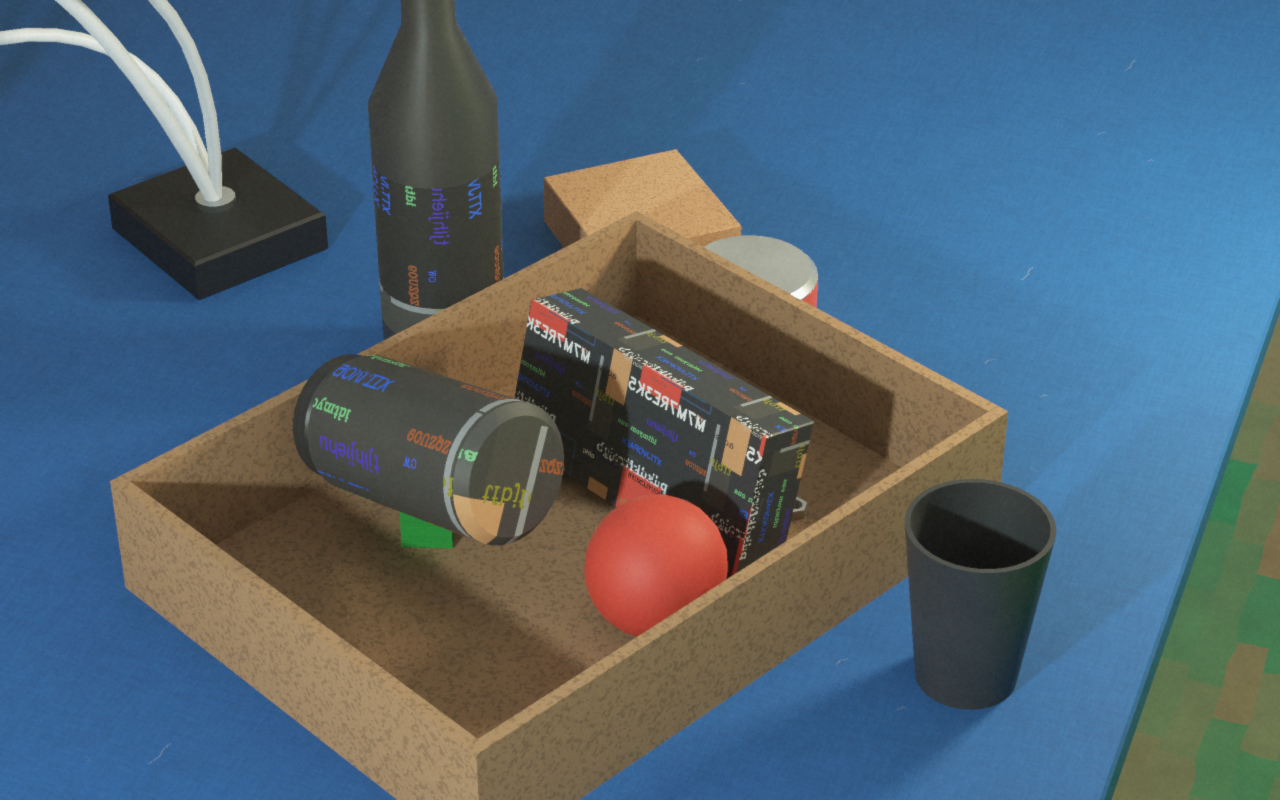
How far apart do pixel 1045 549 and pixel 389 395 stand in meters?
0.363

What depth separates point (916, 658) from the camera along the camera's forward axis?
1.416 meters

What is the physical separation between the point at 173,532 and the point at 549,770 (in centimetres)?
25.0

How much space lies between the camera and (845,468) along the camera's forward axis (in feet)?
5.175

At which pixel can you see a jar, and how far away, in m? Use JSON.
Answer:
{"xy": [430, 446], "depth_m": 1.409}

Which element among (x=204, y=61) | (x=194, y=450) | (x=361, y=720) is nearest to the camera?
(x=361, y=720)

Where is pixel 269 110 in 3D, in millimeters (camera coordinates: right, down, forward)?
(-268, -210, 1929)

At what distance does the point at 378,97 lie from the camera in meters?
1.545

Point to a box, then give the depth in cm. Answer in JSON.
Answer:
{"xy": [662, 421], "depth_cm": 149.1}

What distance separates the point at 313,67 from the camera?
198.2cm

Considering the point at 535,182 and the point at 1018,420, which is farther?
the point at 535,182

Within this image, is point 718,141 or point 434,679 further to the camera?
point 718,141

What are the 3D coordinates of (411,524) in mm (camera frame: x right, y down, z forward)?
(-129, 70, 1506)

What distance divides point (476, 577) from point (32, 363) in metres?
0.359

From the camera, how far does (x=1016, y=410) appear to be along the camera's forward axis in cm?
163.0

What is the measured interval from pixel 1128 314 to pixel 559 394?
403 millimetres

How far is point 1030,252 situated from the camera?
5.826 ft

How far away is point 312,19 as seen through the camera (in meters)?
2.043

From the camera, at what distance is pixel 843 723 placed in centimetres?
140.2
